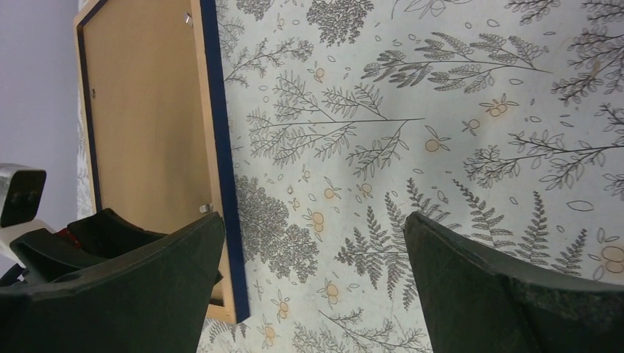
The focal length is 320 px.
Q: Ranking the spot at <107, 158> and the spot at <281, 326> by distance from the camera, which comes out farther? Tell me briefly.
A: Looks like the spot at <107, 158>.
Q: Find the difference in distance from the camera, the spot at <307, 104> versus the spot at <592, 213>. Tell me briefly.
A: by 4.1 inches
Q: distance camera the spot at <278, 184>
Tell me briefly.
A: Close to 11.4 inches.
Q: Depth to the spot at <291, 234>, please. Tell me briefly.
A: Depth: 11.2 inches.
Q: Give me the range from the camera to the spot at <40, 223>. Tell me briefly.
A: Looks like 9.9 inches.
Q: Using depth, how far is the spot at <40, 223> from the spot at <281, 326>? Tell me briefly.
A: Around 8.6 inches, point to point.
